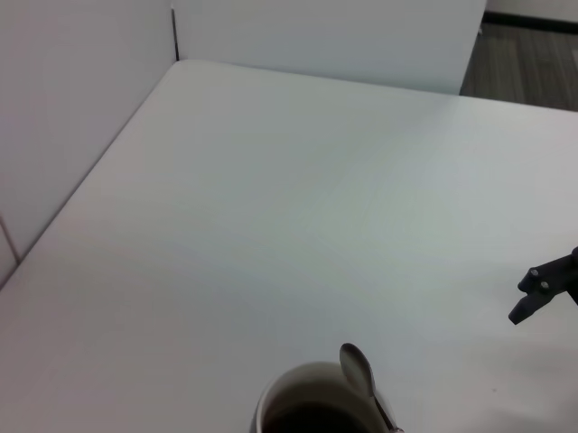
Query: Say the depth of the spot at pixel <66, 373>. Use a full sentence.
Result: In this image, the depth of the spot at pixel <66, 373> is roughly 42.4 cm.
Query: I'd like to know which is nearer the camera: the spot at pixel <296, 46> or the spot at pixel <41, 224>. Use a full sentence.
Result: Between the spot at pixel <296, 46> and the spot at pixel <41, 224>, the one closer to the camera is the spot at pixel <41, 224>.
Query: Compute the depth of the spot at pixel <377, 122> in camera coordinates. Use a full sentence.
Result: From the lens, the spot at pixel <377, 122> is about 68.7 cm away.
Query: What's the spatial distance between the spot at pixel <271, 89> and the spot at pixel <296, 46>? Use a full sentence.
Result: The actual distance between the spot at pixel <271, 89> and the spot at pixel <296, 46> is close to 7.3 cm.
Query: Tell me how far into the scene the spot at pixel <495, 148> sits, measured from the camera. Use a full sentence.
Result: The spot at pixel <495, 148> sits 65.6 cm from the camera.
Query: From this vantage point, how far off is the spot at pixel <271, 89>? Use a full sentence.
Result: Relative to the camera, the spot at pixel <271, 89> sits at a depth of 73.6 cm.
